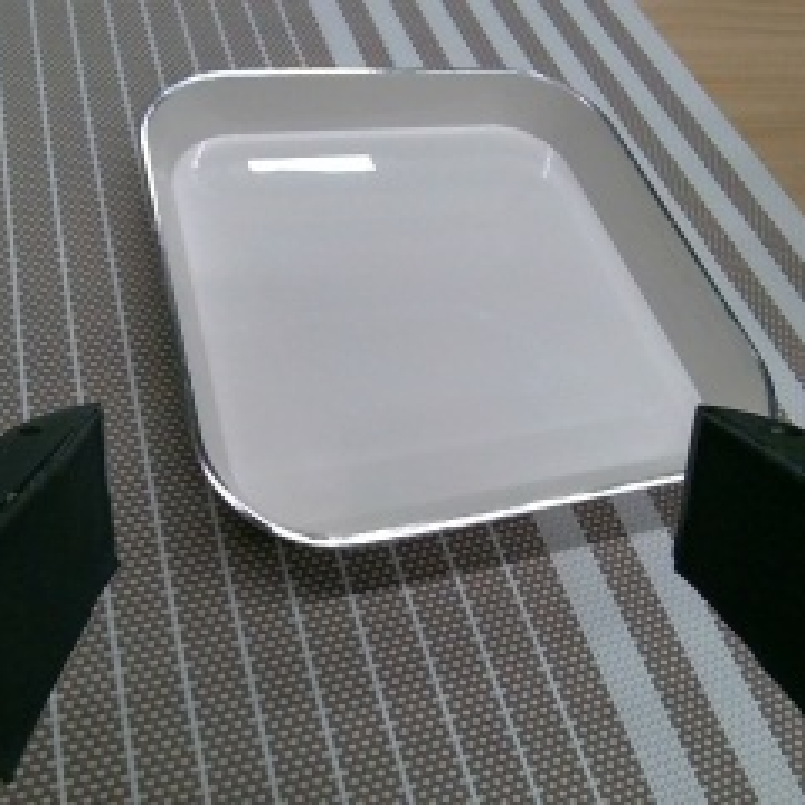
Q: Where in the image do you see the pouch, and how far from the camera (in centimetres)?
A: I can't spot any pouch.
